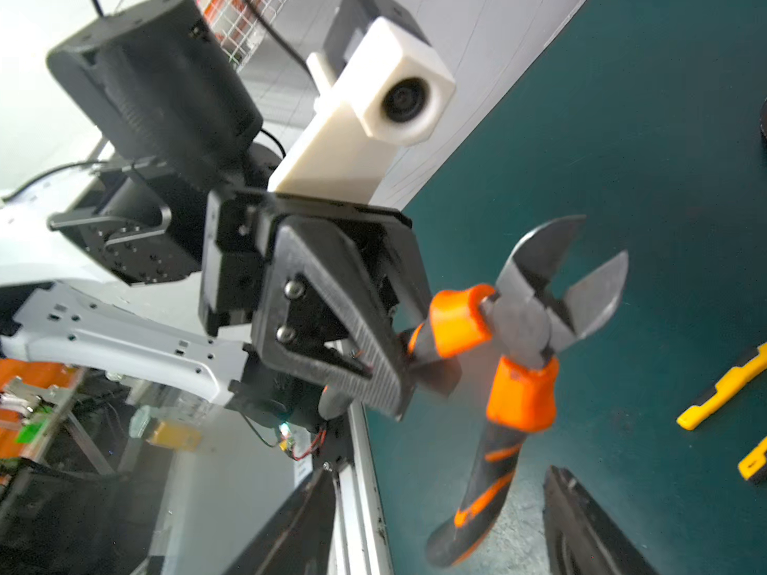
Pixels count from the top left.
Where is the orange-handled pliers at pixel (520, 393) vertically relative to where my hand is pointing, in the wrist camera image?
up: 11 millimetres

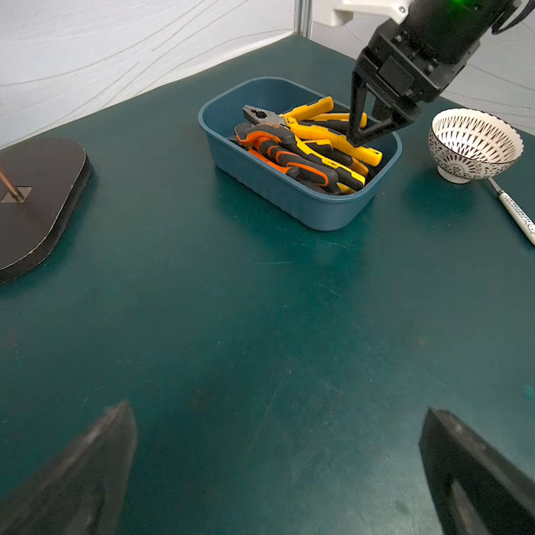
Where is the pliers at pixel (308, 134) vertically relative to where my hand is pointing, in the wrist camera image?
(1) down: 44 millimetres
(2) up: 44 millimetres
2

